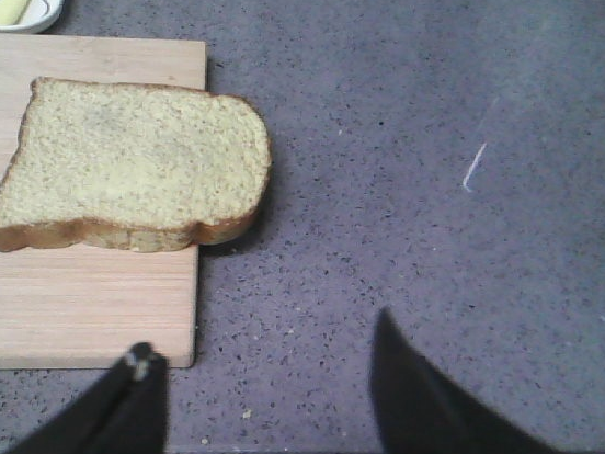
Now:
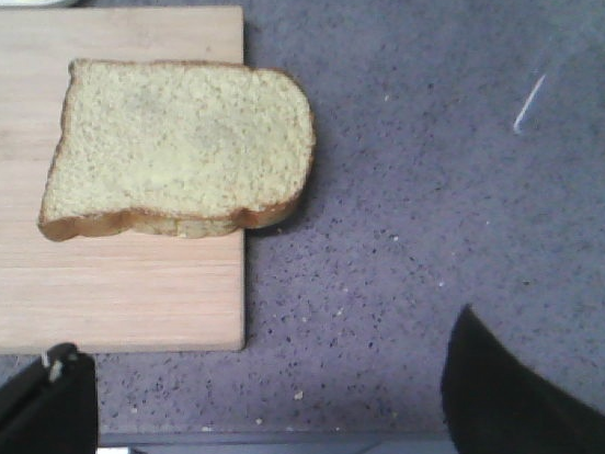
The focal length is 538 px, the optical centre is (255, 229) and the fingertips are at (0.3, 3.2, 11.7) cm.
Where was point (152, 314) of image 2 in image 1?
[99, 326]
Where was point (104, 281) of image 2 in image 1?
[51, 292]
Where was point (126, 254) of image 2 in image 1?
[76, 267]
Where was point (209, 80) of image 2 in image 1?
[170, 102]
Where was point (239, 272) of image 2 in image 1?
[191, 286]
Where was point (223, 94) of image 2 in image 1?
[183, 116]
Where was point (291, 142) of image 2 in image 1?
[247, 163]
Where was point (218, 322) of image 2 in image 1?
[167, 336]
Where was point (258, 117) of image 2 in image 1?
[216, 138]
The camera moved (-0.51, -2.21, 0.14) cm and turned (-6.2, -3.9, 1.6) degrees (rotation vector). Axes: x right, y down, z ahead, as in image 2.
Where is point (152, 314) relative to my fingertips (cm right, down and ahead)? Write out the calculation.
Same point in image 1: (99, 326)
Lens distortion: small
With the camera's turn undone = (99, 326) rotated by (6.2, 3.9, -1.6) degrees = (142, 269)
Disparity in y = 269 - 314 = -45 px
Pixels from centre = 269 - 229 = 40 px
Depth = (focal length * move down - pixels from centre * move ahead) / disparity = (538 * (-2.21) - 40 * 0.14) / (-45) = (-1188.98 - 5.6) / (-45) = -1194.58 / (-45) = 26.5 cm
Right of the camera = (x - centre x) * depth / focal length = (152 - 255) * 26.5 / 538 = -5.1 cm
Down from the camera = (y - centre y) * depth / focal length = (314 - 229) * 26.5 / 538 = 4.2 cm
From the fingertips = (right, down, depth) - fingertips = (-5.1, 4.2, 26.5) - (0.3, 3.2, 11.7) = (-5.4, 1.0, 14.8) cm
Between the fingers? no
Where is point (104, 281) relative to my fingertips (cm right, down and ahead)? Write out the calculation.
Same point in image 1: (51, 292)
Lens distortion: small
With the camera's turn undone = (51, 292) rotated by (6.2, 3.9, -1.6) degrees = (94, 238)
Disparity in y = 238 - 281 = -43 px
Pixels from centre = 238 - 229 = 9 px
Depth = (focal length * move down - pixels from centre * move ahead) / disparity = (538 * (-2.21) - 9 * 0.14) / (-43) = (-1188.98 - 1.26) / (-43) = -1190.24 / (-43) = 27.7 cm
Right of the camera = (x - centre x) * depth / focal length = (104 - 255) * 27.7 / 538 = -7.8 cm
Down from the camera = (y - centre y) * depth / focal length = (281 - 229) * 27.7 / 538 = 2.7 cm
From the fingertips = (right, down, depth) - fingertips = (-7.8, 2.7, 27.7) - (0.3, 3.2, 11.7) = (-8.1, -0.5, 16.0) cm
Between the fingers? no
